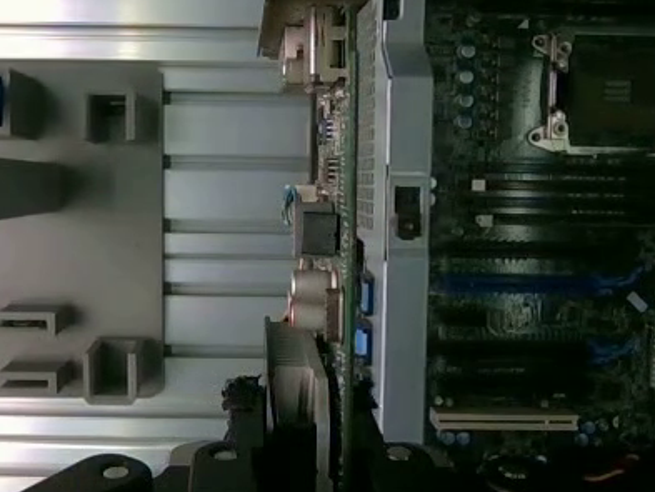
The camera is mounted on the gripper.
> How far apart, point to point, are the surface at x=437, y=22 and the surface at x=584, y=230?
152 mm
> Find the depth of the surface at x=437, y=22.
386 mm
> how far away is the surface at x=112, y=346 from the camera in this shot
389 mm
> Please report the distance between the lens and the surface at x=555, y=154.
401 mm
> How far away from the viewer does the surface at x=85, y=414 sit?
409 mm
